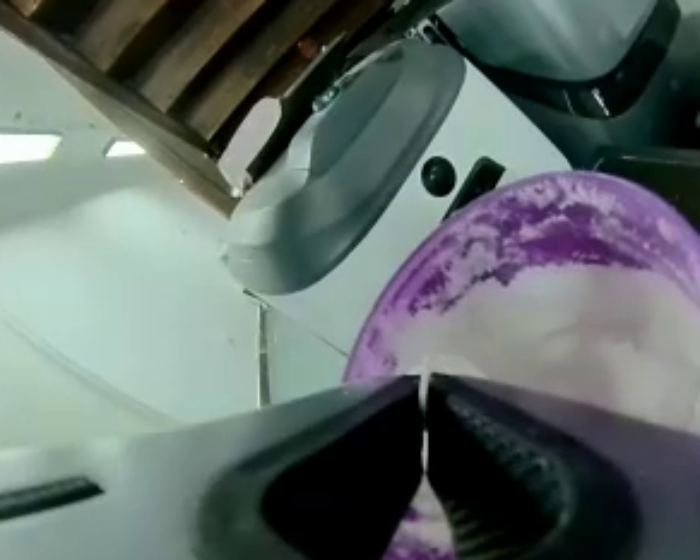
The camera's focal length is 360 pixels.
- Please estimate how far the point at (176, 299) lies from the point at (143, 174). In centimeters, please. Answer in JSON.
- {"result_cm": 221.2}
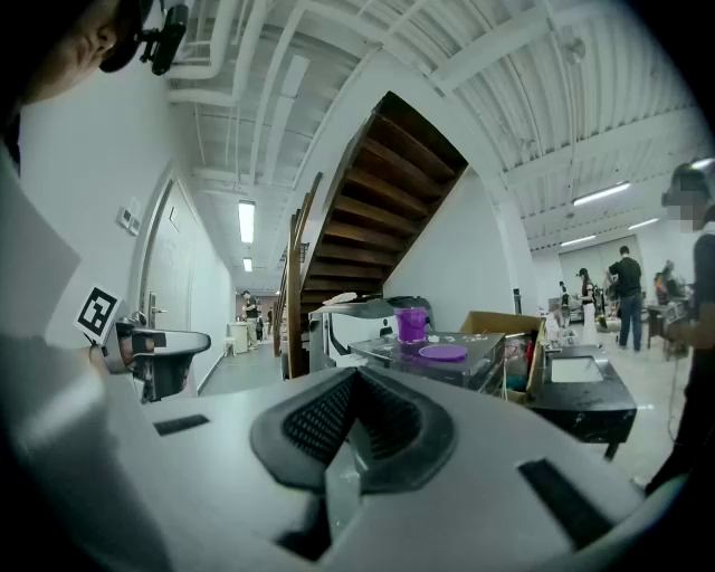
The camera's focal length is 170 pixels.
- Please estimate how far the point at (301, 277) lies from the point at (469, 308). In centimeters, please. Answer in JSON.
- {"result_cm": 194.3}
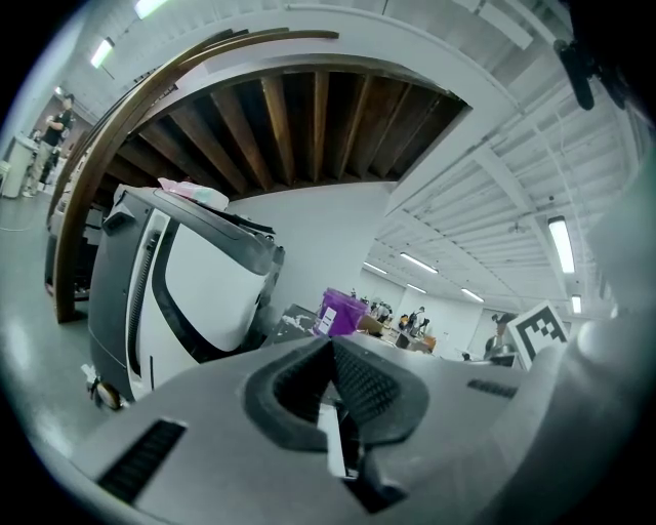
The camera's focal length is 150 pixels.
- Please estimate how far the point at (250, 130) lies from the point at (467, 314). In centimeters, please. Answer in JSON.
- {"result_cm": 682.0}
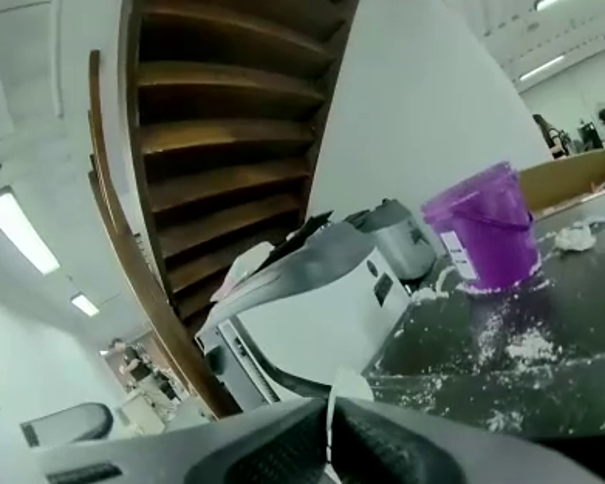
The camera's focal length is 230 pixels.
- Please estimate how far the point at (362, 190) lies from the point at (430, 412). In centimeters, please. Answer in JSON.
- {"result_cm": 157.7}
